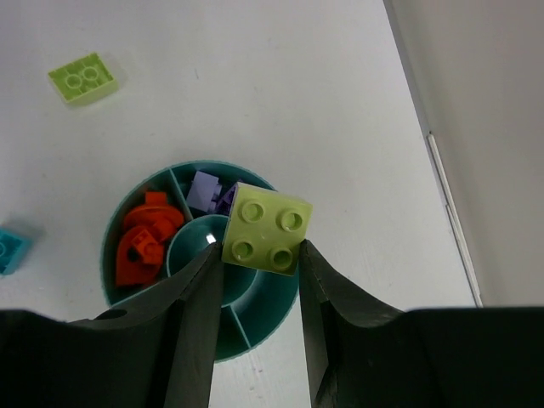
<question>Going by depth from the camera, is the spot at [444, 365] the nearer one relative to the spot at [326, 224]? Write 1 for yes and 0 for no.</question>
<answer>1</answer>
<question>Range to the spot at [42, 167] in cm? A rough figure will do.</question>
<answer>30</answer>
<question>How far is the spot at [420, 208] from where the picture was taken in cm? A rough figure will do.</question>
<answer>43</answer>
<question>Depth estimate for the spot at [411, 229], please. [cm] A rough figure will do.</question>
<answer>42</answer>
